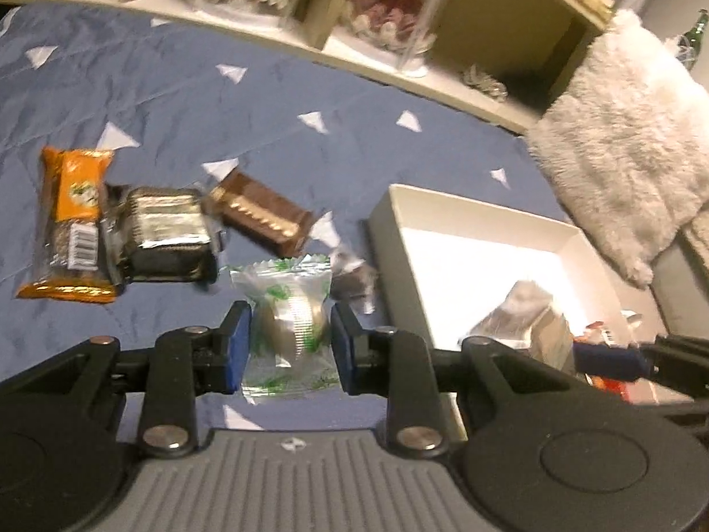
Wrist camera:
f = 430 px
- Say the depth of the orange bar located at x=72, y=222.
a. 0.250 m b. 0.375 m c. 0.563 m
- a. 0.250 m
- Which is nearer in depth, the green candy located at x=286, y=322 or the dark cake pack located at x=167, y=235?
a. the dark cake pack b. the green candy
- b. the green candy
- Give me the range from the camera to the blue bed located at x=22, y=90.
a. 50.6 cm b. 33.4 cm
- b. 33.4 cm
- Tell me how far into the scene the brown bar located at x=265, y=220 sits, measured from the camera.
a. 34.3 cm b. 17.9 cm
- a. 34.3 cm
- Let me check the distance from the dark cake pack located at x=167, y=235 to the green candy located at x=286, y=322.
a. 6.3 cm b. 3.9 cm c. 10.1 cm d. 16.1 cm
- d. 16.1 cm
